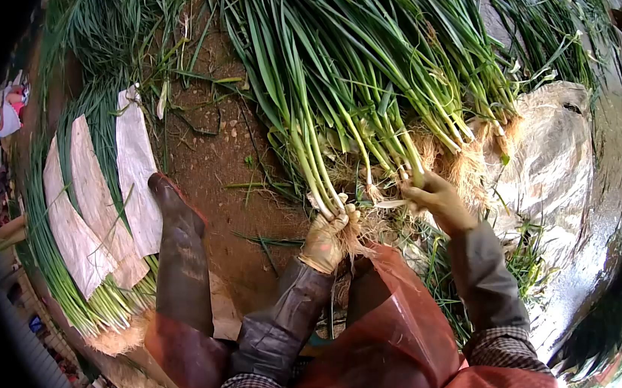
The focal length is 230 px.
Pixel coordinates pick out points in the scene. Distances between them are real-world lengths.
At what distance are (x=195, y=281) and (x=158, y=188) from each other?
28.1cm

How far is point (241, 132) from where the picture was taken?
0.54m

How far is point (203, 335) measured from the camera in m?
0.33

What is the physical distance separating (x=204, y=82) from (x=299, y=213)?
0.43 meters

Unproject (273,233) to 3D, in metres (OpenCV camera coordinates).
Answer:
(-0.099, 0.104, 0.597)

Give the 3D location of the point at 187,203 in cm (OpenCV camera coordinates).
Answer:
(-35.5, 2.7, 59.8)

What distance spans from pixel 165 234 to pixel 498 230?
897mm

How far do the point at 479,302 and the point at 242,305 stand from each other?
0.67 m

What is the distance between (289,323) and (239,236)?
339 mm

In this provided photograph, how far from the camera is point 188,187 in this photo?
59.1 cm

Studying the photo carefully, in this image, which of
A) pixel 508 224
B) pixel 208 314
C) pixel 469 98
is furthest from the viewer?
pixel 508 224

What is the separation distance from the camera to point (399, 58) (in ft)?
1.30

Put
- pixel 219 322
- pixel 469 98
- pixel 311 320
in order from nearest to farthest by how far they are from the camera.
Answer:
pixel 311 320, pixel 469 98, pixel 219 322

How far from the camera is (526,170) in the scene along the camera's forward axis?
463 mm

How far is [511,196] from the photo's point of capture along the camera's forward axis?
0.50 m

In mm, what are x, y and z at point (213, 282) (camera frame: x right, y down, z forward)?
(-307, 273, 639)

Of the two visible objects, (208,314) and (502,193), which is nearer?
(208,314)

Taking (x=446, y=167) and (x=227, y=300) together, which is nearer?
(x=446, y=167)

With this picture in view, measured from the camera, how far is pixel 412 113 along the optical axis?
1.552 ft

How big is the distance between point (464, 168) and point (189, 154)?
696 millimetres

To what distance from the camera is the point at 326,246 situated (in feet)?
1.27

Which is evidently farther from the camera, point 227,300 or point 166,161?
point 227,300

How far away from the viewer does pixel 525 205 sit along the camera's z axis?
1.636 ft
